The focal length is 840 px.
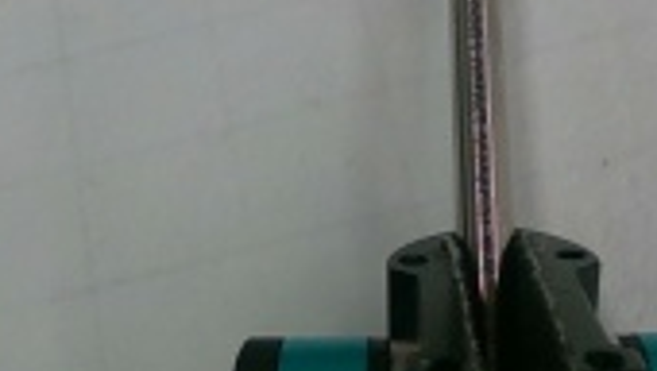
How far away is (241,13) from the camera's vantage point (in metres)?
0.137

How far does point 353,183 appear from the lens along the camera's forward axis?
0.401 feet

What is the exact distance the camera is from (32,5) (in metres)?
0.144

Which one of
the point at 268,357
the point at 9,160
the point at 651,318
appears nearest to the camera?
the point at 268,357

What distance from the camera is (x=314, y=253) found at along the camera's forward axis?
11.9cm

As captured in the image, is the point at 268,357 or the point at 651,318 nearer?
the point at 268,357

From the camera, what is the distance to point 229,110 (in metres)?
0.130

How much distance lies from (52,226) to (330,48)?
49mm

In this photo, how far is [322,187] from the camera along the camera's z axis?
0.123 metres

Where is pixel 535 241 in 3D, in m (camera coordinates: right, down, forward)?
(0.023, 0.006, 0.091)

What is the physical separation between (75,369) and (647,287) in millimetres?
79

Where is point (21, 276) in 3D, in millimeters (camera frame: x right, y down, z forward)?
(-44, 13, 125)

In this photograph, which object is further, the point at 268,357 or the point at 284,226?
the point at 284,226

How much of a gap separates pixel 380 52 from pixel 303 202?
0.027m

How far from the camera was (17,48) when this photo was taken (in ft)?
0.462

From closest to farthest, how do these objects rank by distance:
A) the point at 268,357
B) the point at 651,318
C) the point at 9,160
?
1. the point at 268,357
2. the point at 651,318
3. the point at 9,160

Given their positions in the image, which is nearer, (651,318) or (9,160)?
(651,318)

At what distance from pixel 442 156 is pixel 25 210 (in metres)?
0.062

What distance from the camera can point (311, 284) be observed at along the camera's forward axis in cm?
11.7

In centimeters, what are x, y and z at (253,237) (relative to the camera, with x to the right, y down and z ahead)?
(-1.0, 0.8, 12.1)

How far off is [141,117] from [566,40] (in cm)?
6.5

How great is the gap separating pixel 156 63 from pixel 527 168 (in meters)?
0.060

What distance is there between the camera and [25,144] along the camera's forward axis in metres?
0.134
